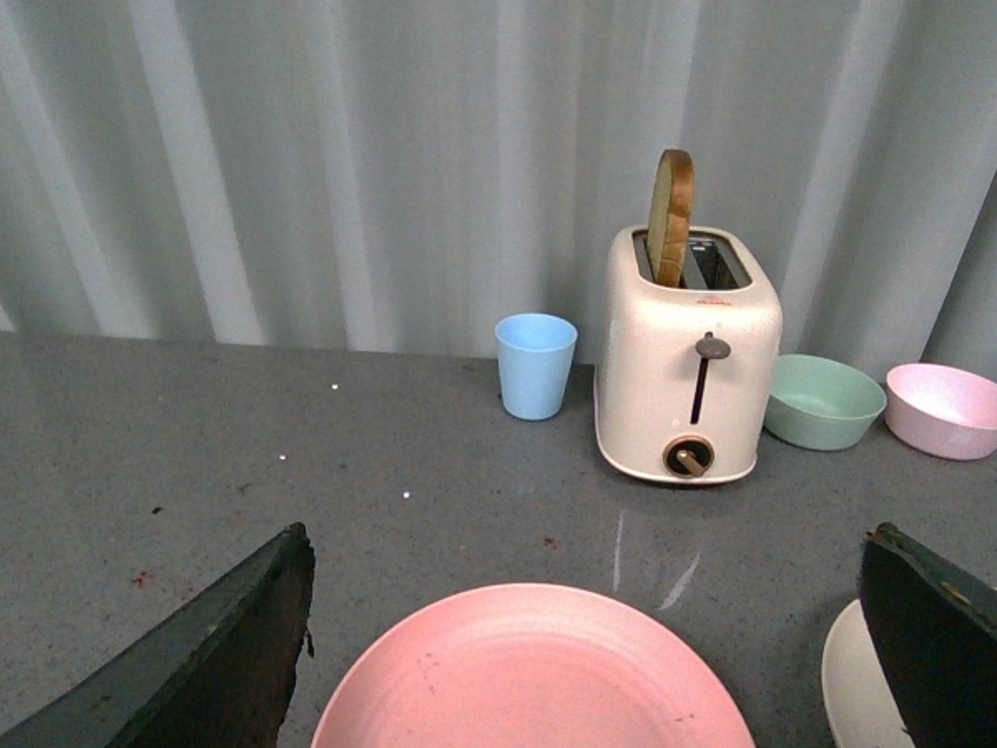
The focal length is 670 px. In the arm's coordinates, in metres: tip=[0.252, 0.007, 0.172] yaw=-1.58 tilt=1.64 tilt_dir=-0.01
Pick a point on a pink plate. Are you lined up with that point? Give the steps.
Pink plate: pixel (534, 700)
Going straight down, the gripper lands: below the picture
Offset right in the picture ≈ 0.003 m
Offset up in the picture ≈ 0.190 m
Picture right, in the arm's axes = (cos(yaw), sin(yaw)) = (cos(-1.58), sin(-1.58)) = (-0.009, -1.000)
Picture up, in the arm's axes = (-sin(yaw), cos(yaw)) = (1.000, -0.009)
Move = offset right × picture right + offset up × picture up = 0.003 × (-0.009, -1.000) + 0.190 × (1.000, -0.009) = (0.190, -0.005) m
New position = tip + move = (0.252, 0.007) + (0.190, -0.005) = (0.442, 0.002) m
Distance to move = √(0.190² + (-0.005)²) = 0.190 m
Lined up (within 0.02 m)? 0.190 ≥ 0.02, so no
